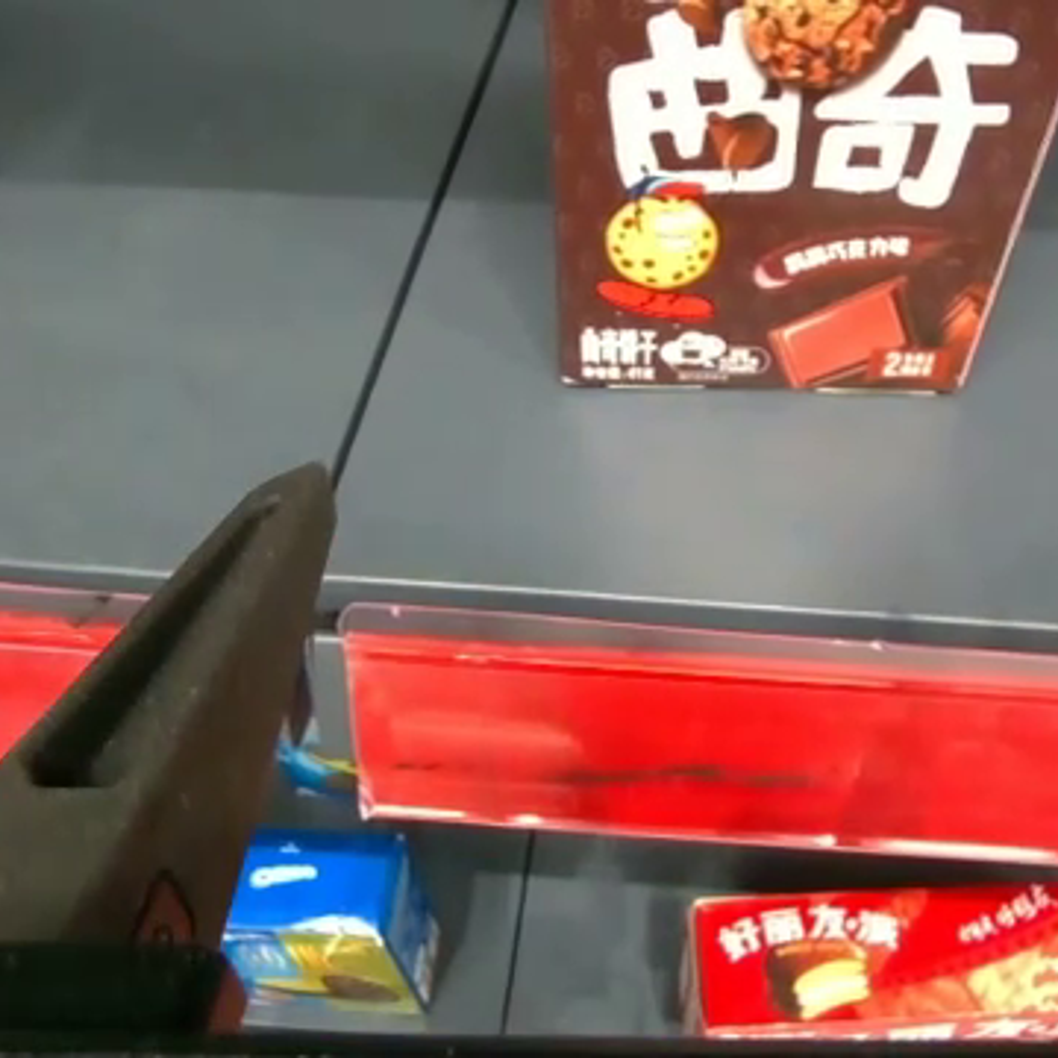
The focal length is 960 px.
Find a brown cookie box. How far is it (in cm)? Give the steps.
Location: (806, 192)
Opposite edges: (556, 196), (1033, 196)
Apparent size = 1033 − 556 = 477 px
True size ≈ 9.1 cm
Distance from the camera = focal length × true size / apparent size = 960 × 9.1 / 477 = 18.3 cm
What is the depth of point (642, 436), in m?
0.21
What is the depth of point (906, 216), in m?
0.19
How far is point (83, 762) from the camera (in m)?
0.08
